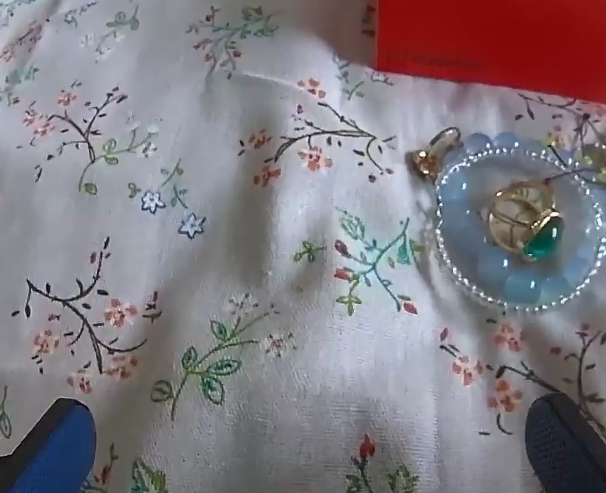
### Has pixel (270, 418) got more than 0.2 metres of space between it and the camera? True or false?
false

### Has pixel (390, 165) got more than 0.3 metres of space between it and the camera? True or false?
false

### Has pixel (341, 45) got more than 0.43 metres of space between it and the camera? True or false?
false

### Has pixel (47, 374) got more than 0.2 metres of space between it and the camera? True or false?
false

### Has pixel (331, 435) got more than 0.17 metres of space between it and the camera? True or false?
false

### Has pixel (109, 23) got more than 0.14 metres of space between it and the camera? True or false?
true

